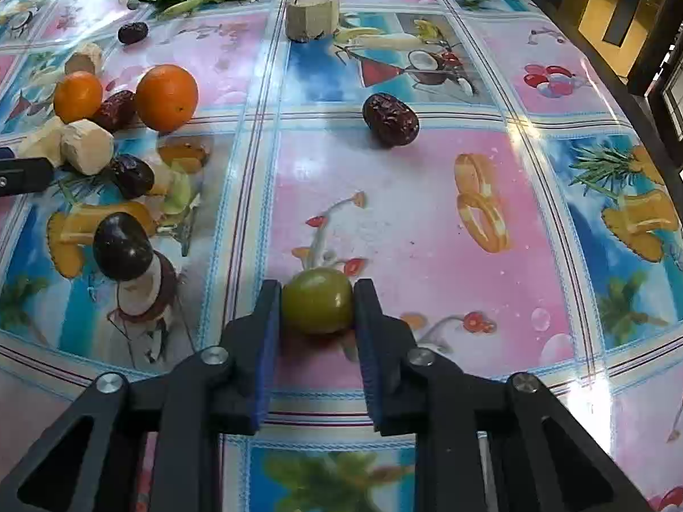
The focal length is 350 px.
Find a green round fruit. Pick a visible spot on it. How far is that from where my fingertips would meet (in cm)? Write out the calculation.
Where the fingertips would meet: pixel (317, 300), depth ~ 12.9 cm
Green round fruit: pixel (317, 300), depth ~ 10.4 cm
Ahead = object depth - fingertip depth = 10.4 - 12.9 = -2.5 cm
Right of the fingertips ~ 0.0 cm
Down from the fingertips ~ -0.7 cm
Distance = sqrt(ahead**2 + right**2 + down**2) = sqrt((-2.5)**2 + 0.0**2 + (-0.7)**2) = 2.6 cm
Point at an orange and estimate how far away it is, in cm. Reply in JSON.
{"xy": [165, 92], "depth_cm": 15.1}
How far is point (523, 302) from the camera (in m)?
0.12
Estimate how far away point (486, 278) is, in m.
0.12
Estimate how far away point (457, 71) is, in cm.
19.4
